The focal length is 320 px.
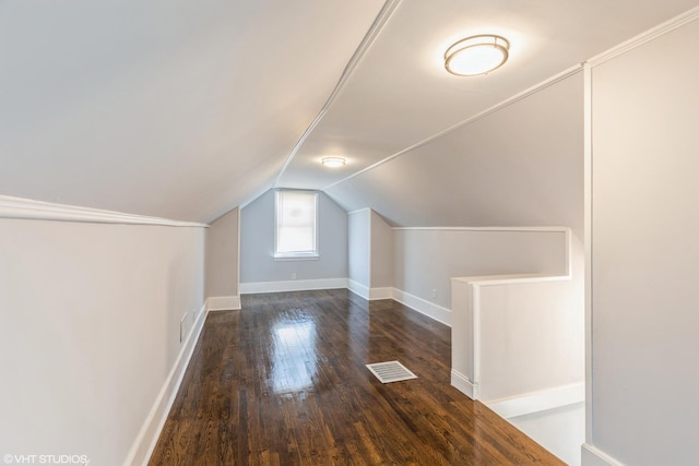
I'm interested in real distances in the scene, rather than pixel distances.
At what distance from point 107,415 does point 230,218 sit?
4117 millimetres

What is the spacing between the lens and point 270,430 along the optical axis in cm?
206

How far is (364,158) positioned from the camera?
3.67m

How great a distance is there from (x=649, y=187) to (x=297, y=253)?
5.81 m

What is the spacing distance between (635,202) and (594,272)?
0.40m

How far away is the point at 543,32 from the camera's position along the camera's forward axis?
54.2 inches

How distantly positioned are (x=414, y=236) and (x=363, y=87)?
3510 millimetres

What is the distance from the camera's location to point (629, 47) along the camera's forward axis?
146cm

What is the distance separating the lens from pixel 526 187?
8.40ft

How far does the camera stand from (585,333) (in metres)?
1.73

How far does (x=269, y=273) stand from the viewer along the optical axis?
253 inches

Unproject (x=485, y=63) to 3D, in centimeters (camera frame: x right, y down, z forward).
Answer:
(65, -81, 154)

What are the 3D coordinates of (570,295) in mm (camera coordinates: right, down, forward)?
(1864, 525, 2711)

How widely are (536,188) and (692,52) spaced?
127cm

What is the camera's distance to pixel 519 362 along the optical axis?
2.56 meters

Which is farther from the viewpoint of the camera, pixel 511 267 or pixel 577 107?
pixel 511 267

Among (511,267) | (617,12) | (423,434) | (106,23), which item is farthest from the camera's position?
(511,267)

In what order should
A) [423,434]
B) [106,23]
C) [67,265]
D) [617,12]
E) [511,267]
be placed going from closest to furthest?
[106,23], [67,265], [617,12], [423,434], [511,267]

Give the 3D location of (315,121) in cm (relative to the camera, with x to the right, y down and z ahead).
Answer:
(-27, -87, 251)

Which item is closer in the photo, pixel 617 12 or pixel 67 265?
pixel 67 265

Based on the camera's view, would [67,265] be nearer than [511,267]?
Yes

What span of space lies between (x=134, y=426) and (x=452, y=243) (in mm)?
3670

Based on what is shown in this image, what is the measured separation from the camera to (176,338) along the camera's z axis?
263 cm
